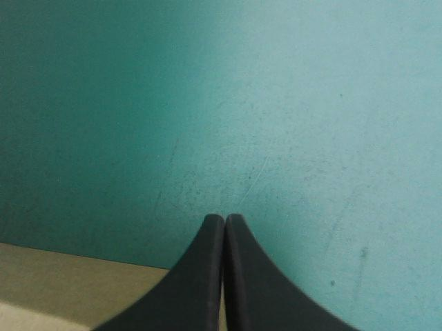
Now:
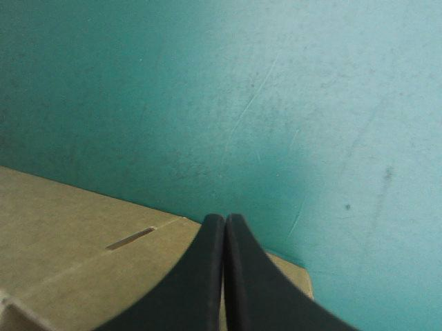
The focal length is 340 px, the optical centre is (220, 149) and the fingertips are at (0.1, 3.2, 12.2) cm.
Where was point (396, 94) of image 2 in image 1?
[364, 186]
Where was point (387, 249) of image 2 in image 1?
[368, 320]
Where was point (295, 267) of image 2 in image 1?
out of view
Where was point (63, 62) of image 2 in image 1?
[93, 157]
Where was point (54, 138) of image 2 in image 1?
[79, 223]
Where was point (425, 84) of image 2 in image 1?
[386, 178]
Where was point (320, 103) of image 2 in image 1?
[304, 193]
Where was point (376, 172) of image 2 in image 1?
[354, 251]
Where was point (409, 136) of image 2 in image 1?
[378, 221]
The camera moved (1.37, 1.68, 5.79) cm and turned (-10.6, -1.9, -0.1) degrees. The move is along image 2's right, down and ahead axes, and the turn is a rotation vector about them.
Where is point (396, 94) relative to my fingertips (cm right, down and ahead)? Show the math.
In image 1: (364, 186)
Lens distortion: small
Corrected for the turn = (364, 186) rotated by (10.6, 1.9, 0.1) degrees = (377, 123)
Parallax in y = 123 − 94 = 29 px
Pixels from centre = 123 − 149 = -26 px
Depth = (focal length × move down − pixels from centre × move ahead) / parallax = (340 × 1.68 − (-26) × 5.79) / 29 = (571.2 − (-150.54)) / 29 = 721.74 / 29 = 24.9 cm
Right of the camera ≈ 12.7 cm
Down from the camera ≈ -4.0 cm
Offset = (right, down, depth) − fingertips = (12.7, -4.0, 24.9) − (0.1, 3.2, 12.2) = (12.6, -7.2, 12.7) cm
Between the fingers? no
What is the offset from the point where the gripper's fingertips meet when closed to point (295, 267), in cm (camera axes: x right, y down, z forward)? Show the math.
In image 1: out of view, so can't triangulate
Estimated depth ≈ 25.9 cm
Right of the camera = (x − centre x) × depth / focal length = (295 − 220) × 25.9 / 340 = 5.7 cm
Down from the camera = (y − centre y) × depth / focal length = (267 − 149) × 25.9 / 340 = 9.0 cm
Offset = (right, down, depth) − fingertips = (5.7, 9.0, 25.9) − (0.1, 3.2, 12.2) = (5.6, 5.8, 13.7) cm
Between the fingers? no
